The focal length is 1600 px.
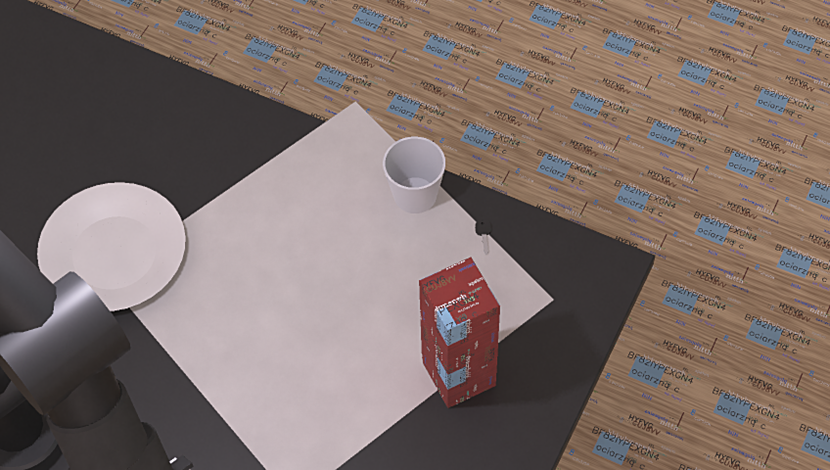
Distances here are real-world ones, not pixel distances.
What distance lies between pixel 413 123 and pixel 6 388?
4.337 ft

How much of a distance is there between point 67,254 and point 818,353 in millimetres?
1319

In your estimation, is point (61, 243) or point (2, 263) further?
point (61, 243)

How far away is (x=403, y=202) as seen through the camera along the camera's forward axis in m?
2.094

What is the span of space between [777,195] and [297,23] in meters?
0.969

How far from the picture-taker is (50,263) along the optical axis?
2076mm

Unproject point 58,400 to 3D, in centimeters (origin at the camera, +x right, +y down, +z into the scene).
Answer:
(-30.4, 14.2, 136.5)

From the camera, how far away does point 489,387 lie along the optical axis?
1990 mm

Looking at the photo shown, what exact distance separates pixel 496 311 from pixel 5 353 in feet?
2.132

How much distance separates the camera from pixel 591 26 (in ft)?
10.108

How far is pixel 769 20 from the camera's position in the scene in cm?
308.1

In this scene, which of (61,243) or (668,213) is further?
(668,213)

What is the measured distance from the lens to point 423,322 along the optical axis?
1.903 meters

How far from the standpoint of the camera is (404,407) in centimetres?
198.3

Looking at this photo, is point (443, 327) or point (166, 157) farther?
point (166, 157)

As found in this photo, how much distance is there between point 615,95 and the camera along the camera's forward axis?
3000 millimetres

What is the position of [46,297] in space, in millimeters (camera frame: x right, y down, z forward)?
(-311, 52, 1351)
